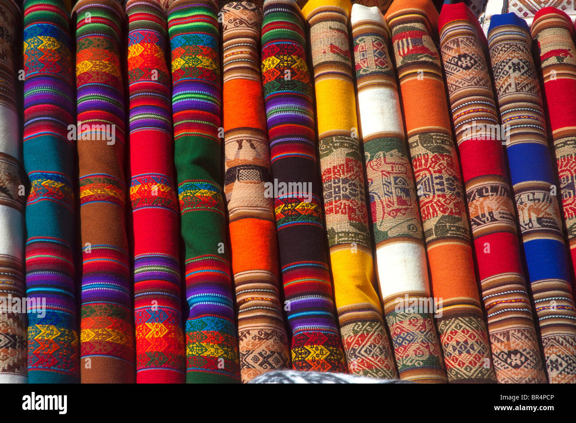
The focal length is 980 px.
Seen from the camera, the rolled textile at (x=393, y=197) lies at a depth of 1.69 m.
Between the spot at pixel (x=99, y=321) and the spot at pixel (x=459, y=29), the lens is nearest to the spot at pixel (x=99, y=321).
The camera sees the spot at pixel (x=127, y=285) at a depth of 1.61 m.
